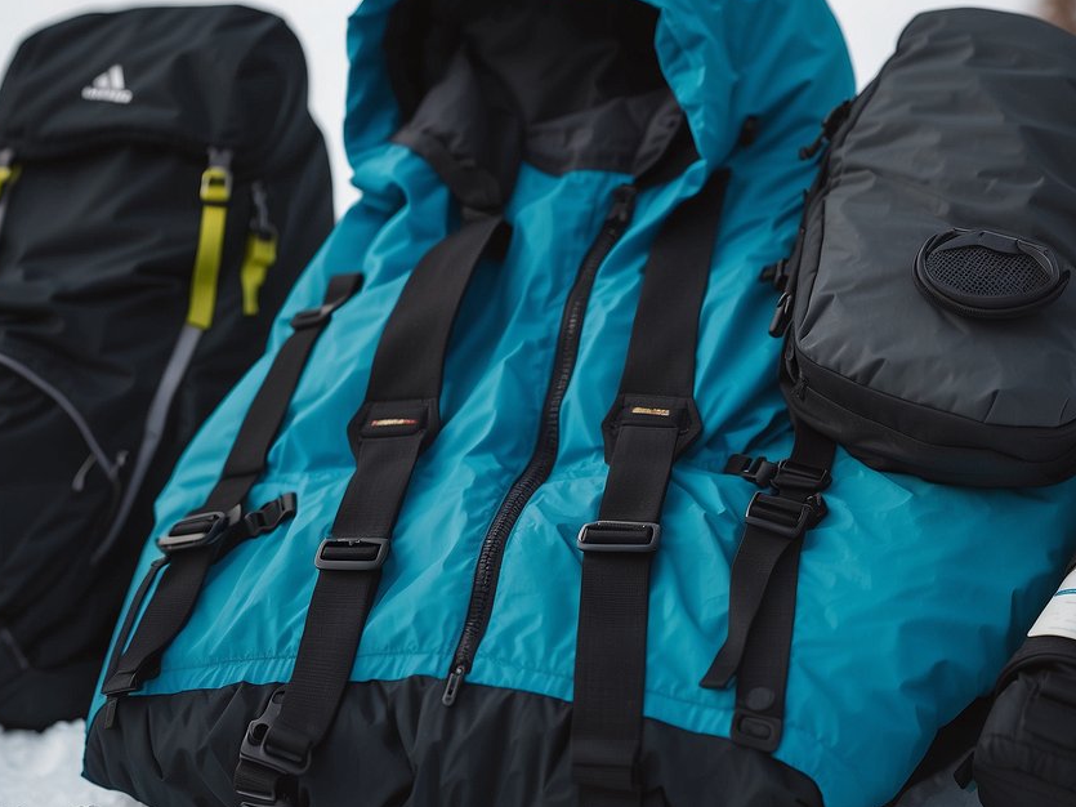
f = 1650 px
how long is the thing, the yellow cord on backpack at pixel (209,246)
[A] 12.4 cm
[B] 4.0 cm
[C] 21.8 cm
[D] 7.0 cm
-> A
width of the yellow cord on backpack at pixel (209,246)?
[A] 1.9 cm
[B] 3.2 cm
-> A
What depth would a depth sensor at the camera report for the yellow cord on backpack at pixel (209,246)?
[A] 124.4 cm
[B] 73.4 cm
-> A
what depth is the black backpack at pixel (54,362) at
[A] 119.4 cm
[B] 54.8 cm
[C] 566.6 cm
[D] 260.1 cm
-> A
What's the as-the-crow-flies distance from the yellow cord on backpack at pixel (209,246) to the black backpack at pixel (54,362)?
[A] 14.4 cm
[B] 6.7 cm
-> A
